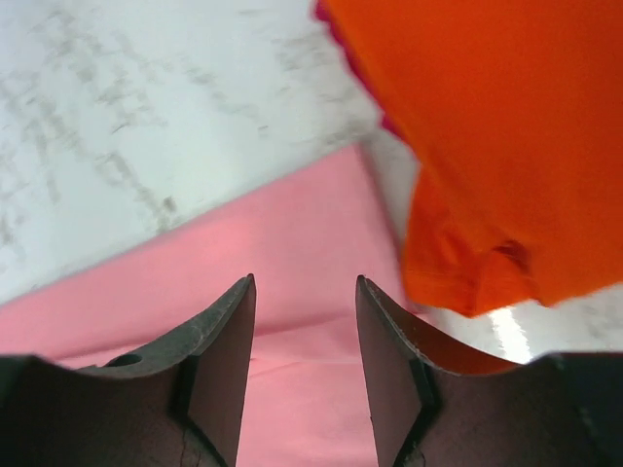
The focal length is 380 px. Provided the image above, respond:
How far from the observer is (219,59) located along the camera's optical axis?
27.7 cm

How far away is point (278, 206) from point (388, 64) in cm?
11.5

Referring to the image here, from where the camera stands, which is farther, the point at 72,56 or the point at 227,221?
the point at 72,56

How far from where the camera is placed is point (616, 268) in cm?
15.8

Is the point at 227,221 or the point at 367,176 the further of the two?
the point at 227,221

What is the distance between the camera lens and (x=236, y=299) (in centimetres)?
11.8

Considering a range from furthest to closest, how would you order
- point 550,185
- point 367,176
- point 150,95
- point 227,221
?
point 150,95
point 227,221
point 367,176
point 550,185

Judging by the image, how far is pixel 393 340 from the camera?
0.087 m

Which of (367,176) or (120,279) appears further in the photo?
(120,279)

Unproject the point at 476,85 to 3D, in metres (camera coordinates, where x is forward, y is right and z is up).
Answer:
(0.175, 0.077, 0.069)

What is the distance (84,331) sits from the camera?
32.0cm

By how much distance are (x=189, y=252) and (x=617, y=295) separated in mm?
267

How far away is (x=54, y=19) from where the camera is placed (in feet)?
1.089

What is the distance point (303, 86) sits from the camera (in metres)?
0.255

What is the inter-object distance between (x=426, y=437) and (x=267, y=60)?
25.8cm

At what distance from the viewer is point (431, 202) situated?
0.209m

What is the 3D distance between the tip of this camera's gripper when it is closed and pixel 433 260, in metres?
0.094

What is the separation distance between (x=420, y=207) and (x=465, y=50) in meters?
0.081

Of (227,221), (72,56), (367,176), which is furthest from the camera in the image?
(72,56)

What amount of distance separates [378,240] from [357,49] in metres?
0.110

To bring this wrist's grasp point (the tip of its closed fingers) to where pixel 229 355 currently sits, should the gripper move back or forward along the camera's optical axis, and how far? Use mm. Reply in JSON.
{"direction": "back", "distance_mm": 50}

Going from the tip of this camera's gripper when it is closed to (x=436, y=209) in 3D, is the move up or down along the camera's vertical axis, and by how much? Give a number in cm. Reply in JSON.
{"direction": "up", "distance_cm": 3.4}

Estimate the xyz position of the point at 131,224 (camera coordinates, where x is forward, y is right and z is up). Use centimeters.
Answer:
(30.4, -14.2, 0.8)

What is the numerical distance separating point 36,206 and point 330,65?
0.288 metres

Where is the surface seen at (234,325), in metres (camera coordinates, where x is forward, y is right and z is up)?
(0.106, -0.021, -0.025)

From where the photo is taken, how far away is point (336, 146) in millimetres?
248

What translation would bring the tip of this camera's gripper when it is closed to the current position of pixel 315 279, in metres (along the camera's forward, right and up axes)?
(0.103, 0.006, -0.009)
